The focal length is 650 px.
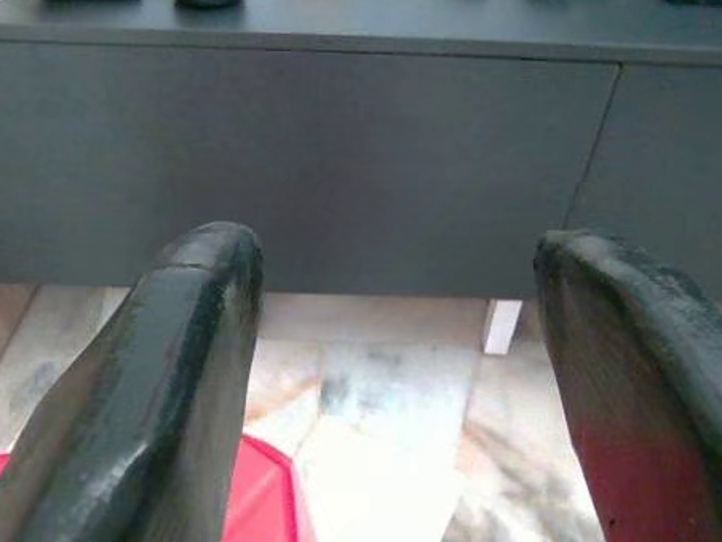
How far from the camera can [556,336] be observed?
0.094 m

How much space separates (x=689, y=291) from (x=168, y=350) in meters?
0.056

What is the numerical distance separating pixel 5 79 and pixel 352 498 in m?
0.642

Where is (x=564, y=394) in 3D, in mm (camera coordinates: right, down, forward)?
(29, 18, 92)

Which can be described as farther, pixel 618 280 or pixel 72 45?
pixel 72 45

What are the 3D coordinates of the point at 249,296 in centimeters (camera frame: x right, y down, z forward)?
(-1.5, 0.3, 8.8)

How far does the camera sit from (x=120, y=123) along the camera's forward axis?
0.649m

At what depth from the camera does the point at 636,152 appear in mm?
668

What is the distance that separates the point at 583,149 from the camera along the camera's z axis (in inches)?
26.17

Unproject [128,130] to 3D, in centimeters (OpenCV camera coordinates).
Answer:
(-23.8, -14.4, 65.4)

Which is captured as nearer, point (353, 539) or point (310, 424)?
point (353, 539)

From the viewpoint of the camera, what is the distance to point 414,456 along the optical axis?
912 millimetres

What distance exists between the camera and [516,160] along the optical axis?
676mm

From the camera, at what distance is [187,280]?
7.1cm

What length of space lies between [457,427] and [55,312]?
2.271 ft

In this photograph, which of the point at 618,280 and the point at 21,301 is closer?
the point at 618,280

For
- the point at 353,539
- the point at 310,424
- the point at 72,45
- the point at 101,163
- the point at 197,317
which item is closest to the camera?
the point at 197,317

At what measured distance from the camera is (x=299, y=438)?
0.928 meters

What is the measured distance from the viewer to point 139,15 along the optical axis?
59.6 cm

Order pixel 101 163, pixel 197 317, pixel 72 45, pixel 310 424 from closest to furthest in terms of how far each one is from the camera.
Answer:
pixel 197 317
pixel 72 45
pixel 101 163
pixel 310 424

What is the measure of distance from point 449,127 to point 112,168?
361 mm

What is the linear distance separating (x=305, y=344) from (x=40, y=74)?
0.580m

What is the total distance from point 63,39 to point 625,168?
1.897 feet
